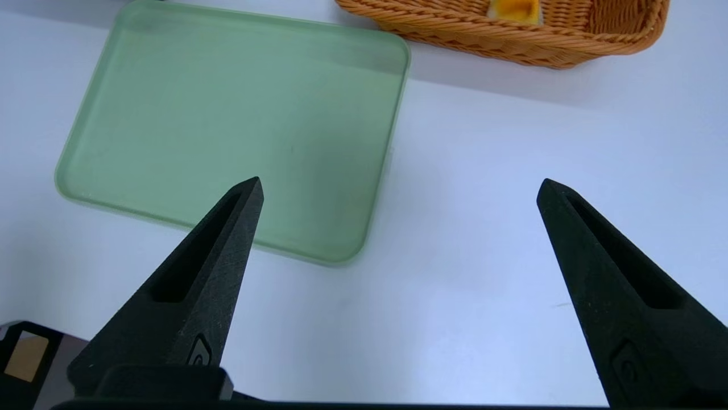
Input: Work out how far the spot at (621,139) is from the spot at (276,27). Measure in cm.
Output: 41 cm
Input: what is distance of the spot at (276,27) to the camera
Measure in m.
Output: 0.45 m
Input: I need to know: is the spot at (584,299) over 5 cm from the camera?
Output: yes
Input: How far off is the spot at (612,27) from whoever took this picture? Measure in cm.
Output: 36 cm
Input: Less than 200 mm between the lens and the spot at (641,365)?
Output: yes
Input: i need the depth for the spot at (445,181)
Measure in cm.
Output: 39 cm
